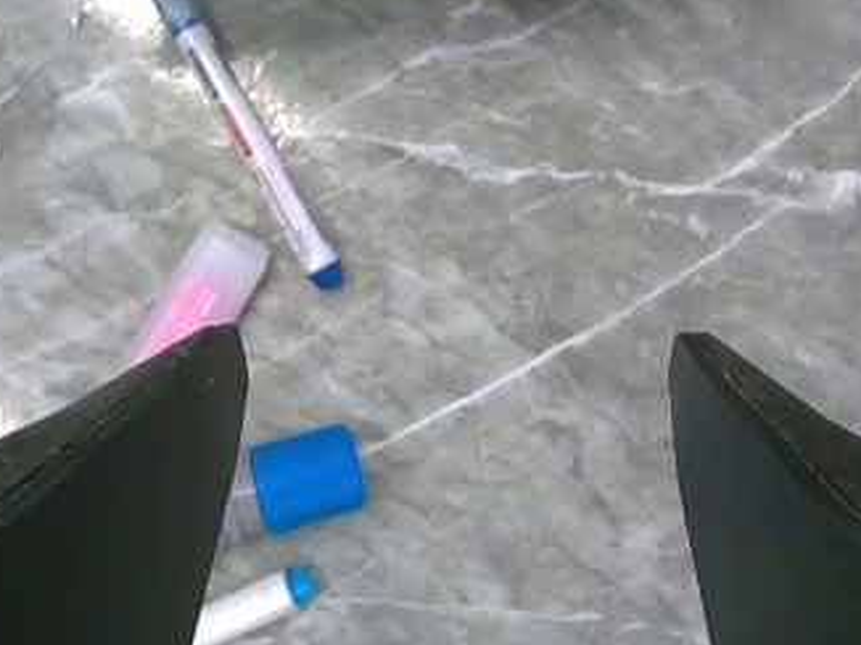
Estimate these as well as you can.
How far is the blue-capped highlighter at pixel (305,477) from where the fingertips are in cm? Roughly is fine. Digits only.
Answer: 17
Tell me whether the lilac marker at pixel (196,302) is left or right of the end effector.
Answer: left
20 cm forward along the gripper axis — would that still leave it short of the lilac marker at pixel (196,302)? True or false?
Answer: false
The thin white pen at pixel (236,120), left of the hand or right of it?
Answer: left
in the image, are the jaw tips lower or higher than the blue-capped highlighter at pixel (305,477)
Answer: higher
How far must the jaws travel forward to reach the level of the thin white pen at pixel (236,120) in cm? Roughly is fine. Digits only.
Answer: 15
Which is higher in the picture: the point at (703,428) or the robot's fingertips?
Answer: the robot's fingertips
